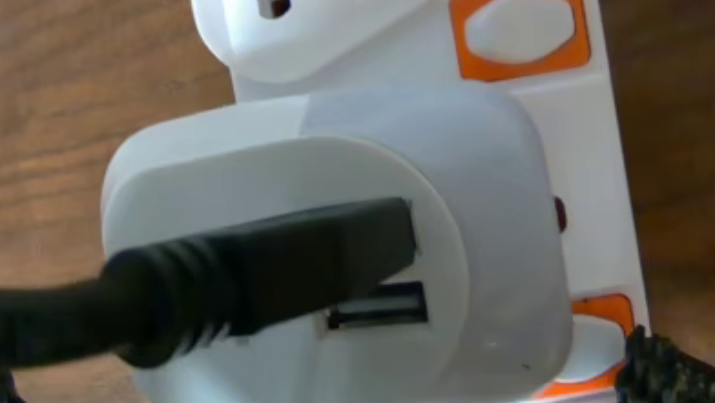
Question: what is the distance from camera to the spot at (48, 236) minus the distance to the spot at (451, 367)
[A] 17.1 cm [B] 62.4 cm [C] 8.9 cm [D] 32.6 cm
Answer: [C]

